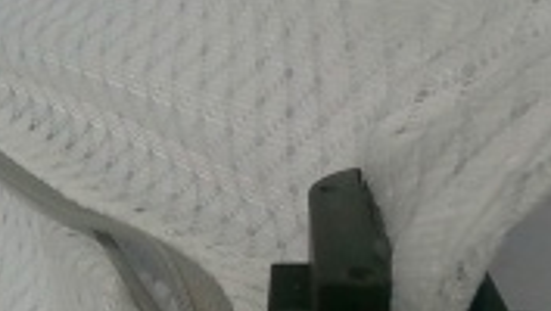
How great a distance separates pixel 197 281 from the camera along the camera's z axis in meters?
0.14

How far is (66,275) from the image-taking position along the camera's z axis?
0.16 m

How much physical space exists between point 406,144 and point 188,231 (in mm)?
61

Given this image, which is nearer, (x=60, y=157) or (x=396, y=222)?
(x=396, y=222)

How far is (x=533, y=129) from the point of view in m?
0.09

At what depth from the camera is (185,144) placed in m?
0.16

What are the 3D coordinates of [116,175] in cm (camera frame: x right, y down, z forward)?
(-3.9, 0.5, 16.8)

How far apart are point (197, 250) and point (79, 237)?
0.04 meters

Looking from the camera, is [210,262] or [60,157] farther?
[60,157]

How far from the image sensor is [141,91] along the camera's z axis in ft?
0.56

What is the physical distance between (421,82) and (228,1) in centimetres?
6.2

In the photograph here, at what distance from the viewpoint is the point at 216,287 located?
5.17 inches

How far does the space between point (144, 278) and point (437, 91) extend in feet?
0.24

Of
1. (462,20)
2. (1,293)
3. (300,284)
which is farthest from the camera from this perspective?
(1,293)

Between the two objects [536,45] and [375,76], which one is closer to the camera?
[536,45]

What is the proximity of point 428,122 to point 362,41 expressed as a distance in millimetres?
42

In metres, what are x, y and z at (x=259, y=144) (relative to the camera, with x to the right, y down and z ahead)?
(-0.003, -0.002, 0.144)

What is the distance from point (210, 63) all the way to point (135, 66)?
0.02 m

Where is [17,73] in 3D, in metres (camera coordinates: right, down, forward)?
(-0.071, -0.023, 0.193)

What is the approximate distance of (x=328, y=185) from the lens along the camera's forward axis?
104mm

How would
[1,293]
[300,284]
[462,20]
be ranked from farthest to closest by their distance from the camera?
[1,293]
[462,20]
[300,284]

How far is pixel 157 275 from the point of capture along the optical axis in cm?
14.4

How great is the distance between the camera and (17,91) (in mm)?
191
